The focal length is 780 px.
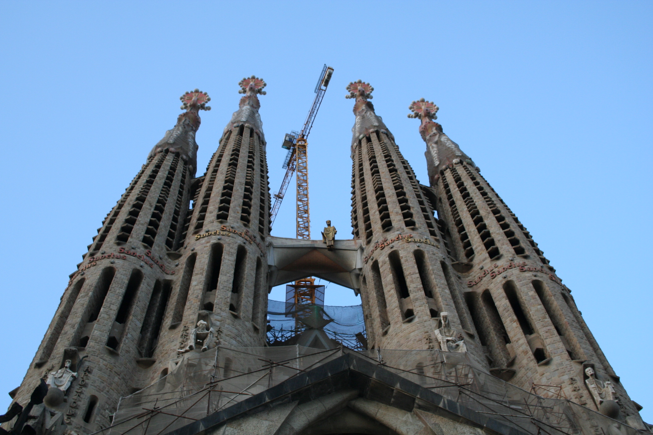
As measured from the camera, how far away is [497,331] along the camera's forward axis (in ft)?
94.3

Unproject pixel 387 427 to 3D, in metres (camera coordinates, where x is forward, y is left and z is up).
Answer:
(17.02, -1.32, -4.58)

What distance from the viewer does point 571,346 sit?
25688 mm

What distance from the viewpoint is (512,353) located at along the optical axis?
27.0 meters

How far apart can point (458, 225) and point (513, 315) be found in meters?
9.09

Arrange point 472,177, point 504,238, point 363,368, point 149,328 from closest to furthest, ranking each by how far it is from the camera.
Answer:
point 363,368 → point 149,328 → point 504,238 → point 472,177

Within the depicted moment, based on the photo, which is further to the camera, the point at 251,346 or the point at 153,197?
the point at 153,197

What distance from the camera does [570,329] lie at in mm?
26109

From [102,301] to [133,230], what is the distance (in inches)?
185

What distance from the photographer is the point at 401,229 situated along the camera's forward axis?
111 feet

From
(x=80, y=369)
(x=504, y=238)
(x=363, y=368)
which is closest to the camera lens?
(x=363, y=368)

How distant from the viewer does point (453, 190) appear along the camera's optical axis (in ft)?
128

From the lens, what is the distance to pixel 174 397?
20.3 meters

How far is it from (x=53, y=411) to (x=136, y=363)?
214 inches

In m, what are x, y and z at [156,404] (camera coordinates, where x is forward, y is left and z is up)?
(19.12, 4.18, -4.59)

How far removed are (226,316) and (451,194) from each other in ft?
53.4

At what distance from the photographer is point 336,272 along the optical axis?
36.8 m

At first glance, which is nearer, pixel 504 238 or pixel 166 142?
pixel 504 238

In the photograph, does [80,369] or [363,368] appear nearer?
[363,368]

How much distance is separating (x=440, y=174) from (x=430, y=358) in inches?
805

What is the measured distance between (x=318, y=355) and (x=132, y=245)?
12.7m

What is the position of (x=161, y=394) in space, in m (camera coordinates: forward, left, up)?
(19.27, 4.08, -4.38)

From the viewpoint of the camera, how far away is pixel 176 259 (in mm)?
32062
